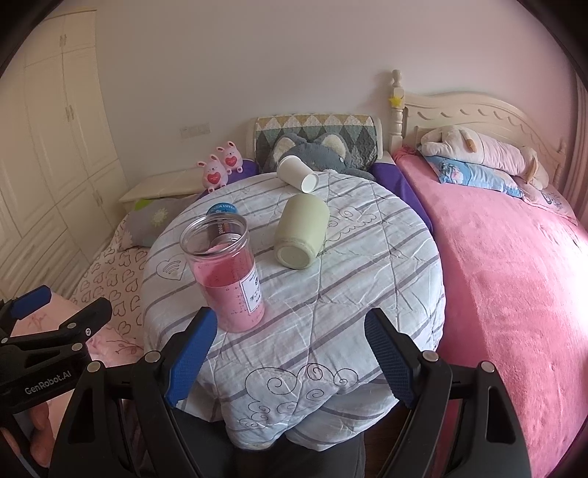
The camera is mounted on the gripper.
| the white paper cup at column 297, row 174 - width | 2.5 in |
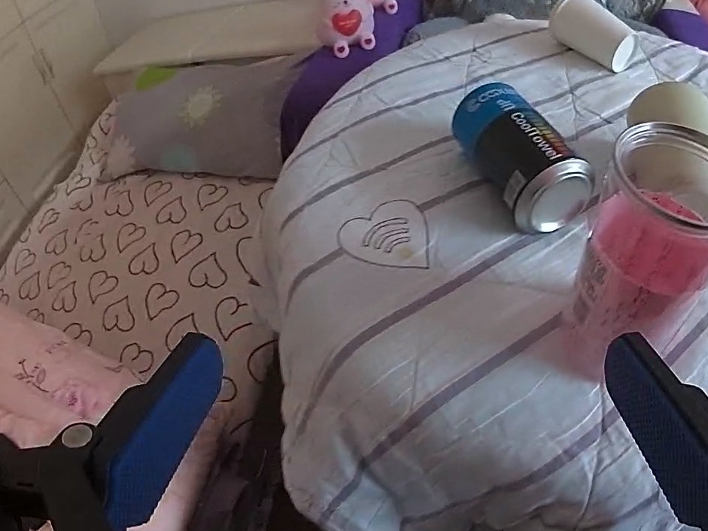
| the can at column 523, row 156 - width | 2.3 in |
